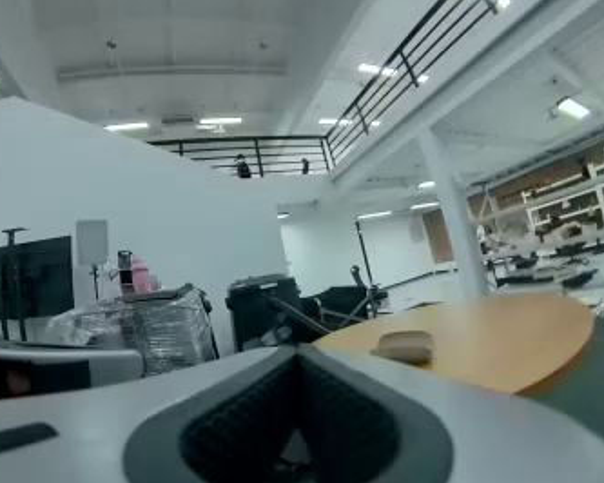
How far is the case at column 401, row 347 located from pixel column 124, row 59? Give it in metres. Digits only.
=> 6.92
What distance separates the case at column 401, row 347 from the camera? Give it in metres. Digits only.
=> 0.69
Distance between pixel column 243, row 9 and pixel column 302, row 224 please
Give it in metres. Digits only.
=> 4.58
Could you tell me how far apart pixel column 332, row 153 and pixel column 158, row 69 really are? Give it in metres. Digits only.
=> 4.33
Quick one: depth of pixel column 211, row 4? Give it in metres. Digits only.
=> 3.85
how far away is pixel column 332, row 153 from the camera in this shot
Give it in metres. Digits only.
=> 5.39
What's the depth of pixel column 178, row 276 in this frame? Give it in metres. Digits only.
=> 2.42
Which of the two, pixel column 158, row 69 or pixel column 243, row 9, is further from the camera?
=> pixel column 158, row 69
